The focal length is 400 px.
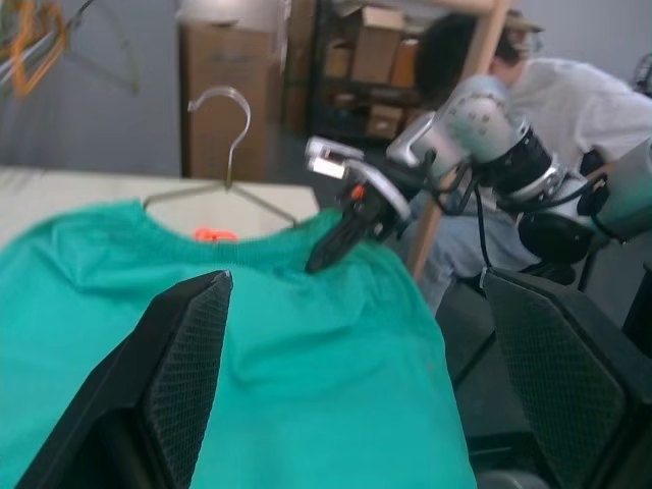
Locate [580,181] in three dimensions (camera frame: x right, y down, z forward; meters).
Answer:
(0.236, -0.061, 0.367)

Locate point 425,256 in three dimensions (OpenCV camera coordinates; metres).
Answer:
(0.259, 0.021, 1.036)

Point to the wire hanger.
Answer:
(229, 175)

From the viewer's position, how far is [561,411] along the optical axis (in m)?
0.072

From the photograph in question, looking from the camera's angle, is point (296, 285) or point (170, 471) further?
point (296, 285)

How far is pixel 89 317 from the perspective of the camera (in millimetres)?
331

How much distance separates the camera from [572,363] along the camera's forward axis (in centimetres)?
6.8

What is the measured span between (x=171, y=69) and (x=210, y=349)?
816 millimetres

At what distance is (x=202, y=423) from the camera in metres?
0.081

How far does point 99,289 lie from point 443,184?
334mm

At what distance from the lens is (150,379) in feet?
0.199

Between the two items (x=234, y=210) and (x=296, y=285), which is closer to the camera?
(x=296, y=285)

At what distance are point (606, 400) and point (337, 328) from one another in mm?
283

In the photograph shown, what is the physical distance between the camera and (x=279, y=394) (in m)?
0.292

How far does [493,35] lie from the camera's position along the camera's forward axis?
2.576ft

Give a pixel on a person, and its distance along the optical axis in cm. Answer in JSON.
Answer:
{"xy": [550, 92], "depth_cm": 97.3}

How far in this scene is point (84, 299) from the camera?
1.136ft

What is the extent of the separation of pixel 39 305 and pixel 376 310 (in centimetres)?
28.6

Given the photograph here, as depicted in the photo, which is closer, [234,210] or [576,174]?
[576,174]
